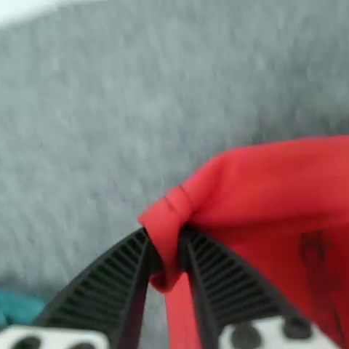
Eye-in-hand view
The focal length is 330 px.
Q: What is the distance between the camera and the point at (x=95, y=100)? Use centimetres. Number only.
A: 23.8
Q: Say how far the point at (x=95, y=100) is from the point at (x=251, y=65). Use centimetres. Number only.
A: 11.1
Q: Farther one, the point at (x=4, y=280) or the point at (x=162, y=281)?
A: point at (x=4, y=280)
